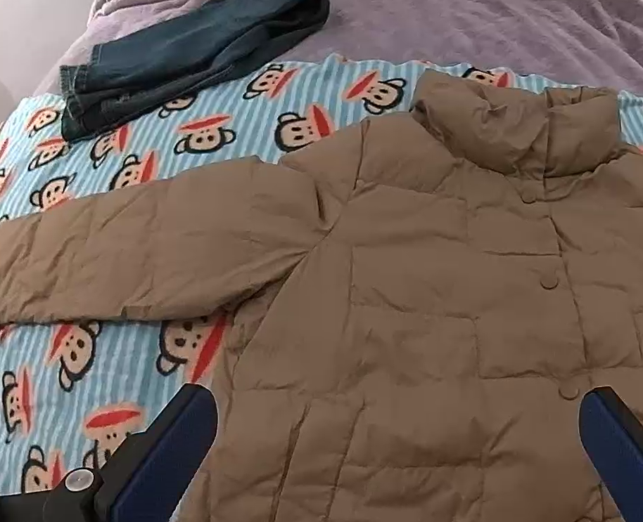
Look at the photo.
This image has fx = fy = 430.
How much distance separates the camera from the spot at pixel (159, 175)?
About 478 mm.

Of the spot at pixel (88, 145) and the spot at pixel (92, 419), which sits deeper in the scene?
The spot at pixel (88, 145).

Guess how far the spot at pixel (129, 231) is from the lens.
About 413 mm.

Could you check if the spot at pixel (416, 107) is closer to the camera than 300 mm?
No.

